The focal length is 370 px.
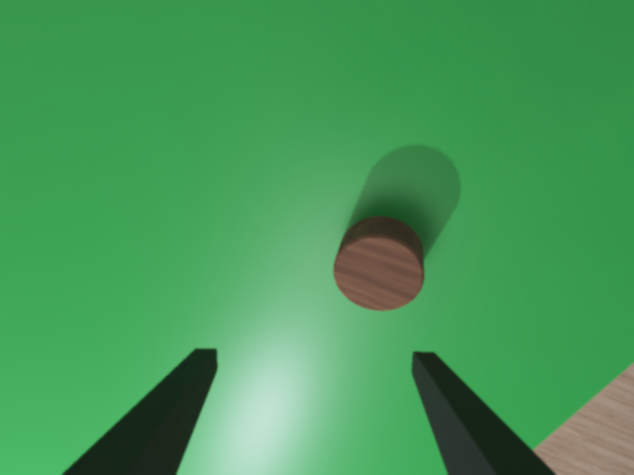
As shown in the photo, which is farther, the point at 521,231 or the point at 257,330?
the point at 257,330

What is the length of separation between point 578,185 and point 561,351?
109 millimetres

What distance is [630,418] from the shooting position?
1.207 m

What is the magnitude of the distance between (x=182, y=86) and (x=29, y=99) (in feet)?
0.352

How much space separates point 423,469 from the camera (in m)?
0.310

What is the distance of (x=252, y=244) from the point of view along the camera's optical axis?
0.243 m

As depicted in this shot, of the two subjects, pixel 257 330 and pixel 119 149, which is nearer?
pixel 119 149

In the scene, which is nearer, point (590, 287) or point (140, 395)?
point (590, 287)

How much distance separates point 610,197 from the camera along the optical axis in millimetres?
183

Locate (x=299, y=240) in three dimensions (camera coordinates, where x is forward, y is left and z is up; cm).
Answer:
(23.3, 1.1, -0.2)

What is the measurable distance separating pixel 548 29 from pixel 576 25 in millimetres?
10

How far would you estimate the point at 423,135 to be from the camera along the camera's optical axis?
0.188m

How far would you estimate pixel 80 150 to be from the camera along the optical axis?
23.8 centimetres

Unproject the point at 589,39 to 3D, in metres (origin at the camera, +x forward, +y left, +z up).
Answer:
(0.156, -0.115, 0.084)

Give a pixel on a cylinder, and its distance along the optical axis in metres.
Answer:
(379, 264), 0.199 metres

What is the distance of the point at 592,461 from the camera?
1.330m

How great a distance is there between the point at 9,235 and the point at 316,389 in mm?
269

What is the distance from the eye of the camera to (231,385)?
31.4 cm
